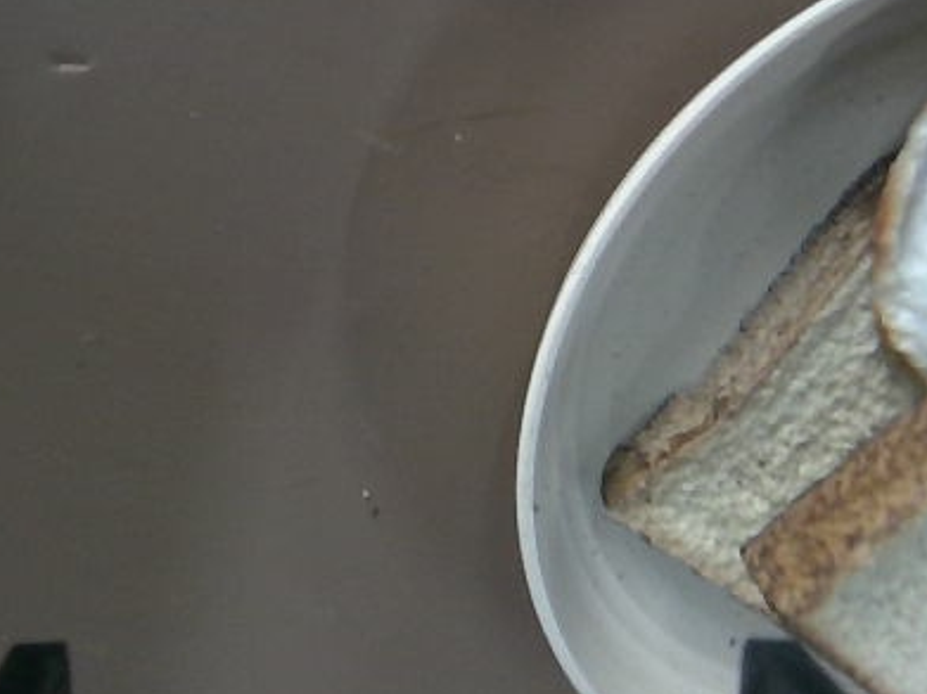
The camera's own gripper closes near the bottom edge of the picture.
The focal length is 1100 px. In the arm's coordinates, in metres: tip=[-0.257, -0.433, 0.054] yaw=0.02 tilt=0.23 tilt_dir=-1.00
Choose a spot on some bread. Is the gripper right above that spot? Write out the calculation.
Bread: pixel (911, 567)
Spot straight below the gripper: (325, 436)
Gap right in the picture ≈ 0.106 m
Gap up in the picture ≈ -0.014 m
Picture right, in the arm's axes = (cos(yaw), sin(yaw)) = (cos(0.02), sin(0.02)) = (1.000, 0.020)
Picture up, in the arm's axes = (-sin(yaw), cos(yaw)) = (-0.020, 1.000)
Move = gap right × picture right + gap up × picture up = 0.106 × (1.000, 0.020) + (-0.014) × (-0.020, 1.000) = (0.106, -0.012) m
New position = tip + move = (-0.257, -0.433) + (0.106, -0.012) = (-0.151, -0.445) m
Distance to move = √(0.106² + (-0.012)²) = 0.107 m
Lined up (within 0.02 m)? 0.107 ≥ 0.02, so no
